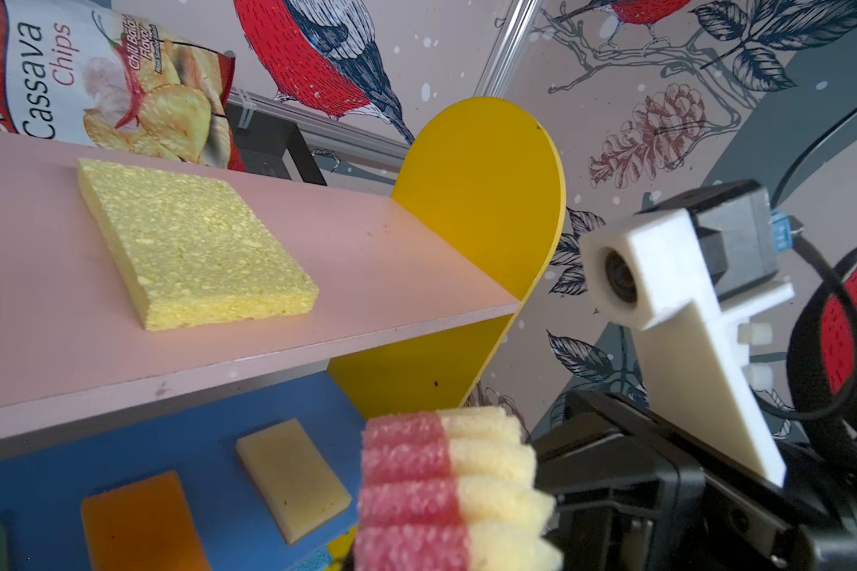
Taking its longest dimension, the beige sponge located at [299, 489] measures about 0.115 meters.
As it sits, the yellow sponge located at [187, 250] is 0.016 meters tall.
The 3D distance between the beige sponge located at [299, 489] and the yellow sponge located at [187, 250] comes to 0.288 meters.
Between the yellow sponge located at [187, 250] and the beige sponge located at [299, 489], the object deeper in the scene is the beige sponge.
